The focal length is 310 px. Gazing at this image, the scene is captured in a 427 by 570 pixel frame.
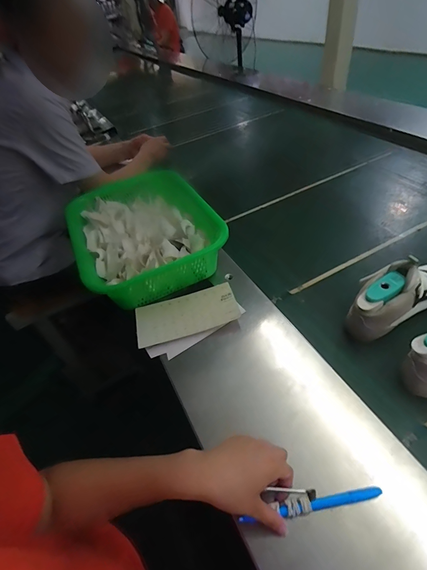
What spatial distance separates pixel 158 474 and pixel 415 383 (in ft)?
1.238

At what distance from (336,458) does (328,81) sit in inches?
72.61

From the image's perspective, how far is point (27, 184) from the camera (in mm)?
841

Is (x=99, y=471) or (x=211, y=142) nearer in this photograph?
(x=99, y=471)

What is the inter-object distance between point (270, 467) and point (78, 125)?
124.9 cm

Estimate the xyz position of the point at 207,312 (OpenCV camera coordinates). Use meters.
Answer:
(-0.012, 0.052, 0.581)

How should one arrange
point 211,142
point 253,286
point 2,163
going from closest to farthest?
point 253,286 → point 2,163 → point 211,142

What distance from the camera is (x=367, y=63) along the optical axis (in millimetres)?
1616

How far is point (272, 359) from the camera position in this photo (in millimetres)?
506

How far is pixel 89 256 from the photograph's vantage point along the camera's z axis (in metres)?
0.631

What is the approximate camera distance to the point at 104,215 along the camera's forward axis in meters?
0.786

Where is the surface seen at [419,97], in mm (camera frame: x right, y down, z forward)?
(1245, -1129, 1844)

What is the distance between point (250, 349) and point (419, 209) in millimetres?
593

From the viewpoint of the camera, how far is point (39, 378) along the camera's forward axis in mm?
1455

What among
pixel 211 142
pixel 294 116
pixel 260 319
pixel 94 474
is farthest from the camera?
pixel 294 116

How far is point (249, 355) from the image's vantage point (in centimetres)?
51.8

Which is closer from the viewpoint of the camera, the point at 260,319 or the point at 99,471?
the point at 99,471

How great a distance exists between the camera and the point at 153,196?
2.849 feet

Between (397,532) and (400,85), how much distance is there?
2.173 m

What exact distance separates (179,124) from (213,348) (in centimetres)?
136.0

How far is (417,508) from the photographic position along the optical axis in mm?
355

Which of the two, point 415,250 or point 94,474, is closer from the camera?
point 94,474

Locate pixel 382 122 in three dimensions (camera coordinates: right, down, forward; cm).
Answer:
(64.3, -61.7, 116.1)
